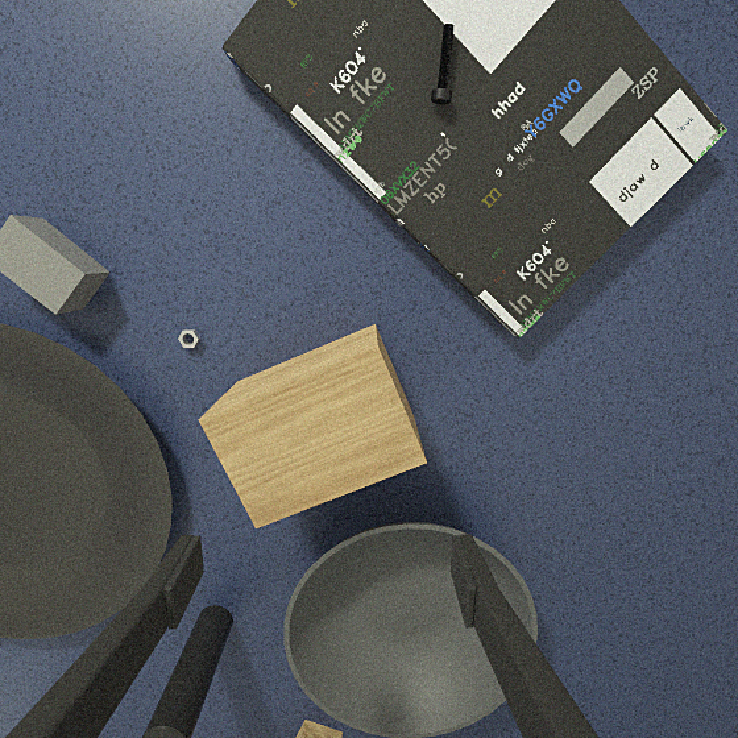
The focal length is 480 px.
Can you tell me which is farther away, the bowl near (396, 633) or the cylinder near (191, 676)? Reply in plain English. Answer: The bowl, by depth.
Can you tell me which is farther away, the book near (509, 135) or the nut near (185, 341)? Reply in plain English. Answer: The nut, by depth.
Can you tell me which is farther away, the plate near (73, 492) or the bolt near (442, 88)? Reply in plain English. Answer: The plate, by depth.
Can you tell me which is farther away, the surface at (700, 708) or the surface at (224, 83)? Reply in plain English. Answer: The surface at (700, 708), by depth.
Can you tell me which is farther away, the block near (314, 427) or the surface at (293, 278)? Reply in plain English. Answer: The surface at (293, 278), by depth.
Can you tell me which is farther away, the surface at (298, 687) or the surface at (73, 152)? Reply in plain English. Answer: The surface at (298, 687), by depth.
